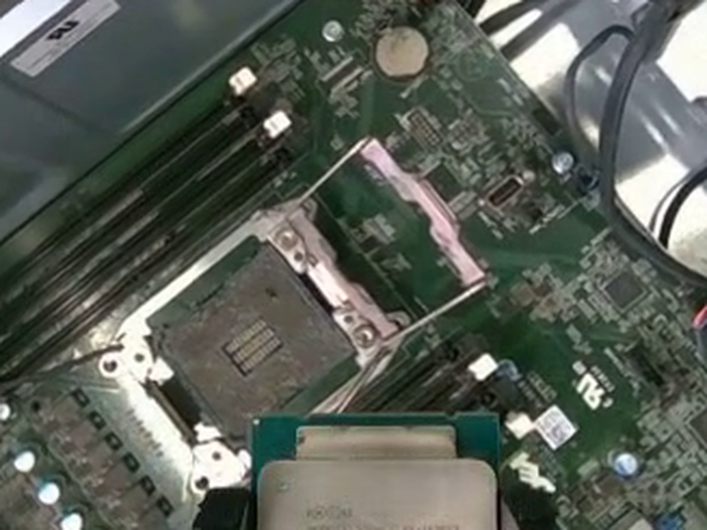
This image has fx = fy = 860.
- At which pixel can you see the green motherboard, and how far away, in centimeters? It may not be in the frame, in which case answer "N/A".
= (x=612, y=316), 32.8 cm
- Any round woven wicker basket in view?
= No.
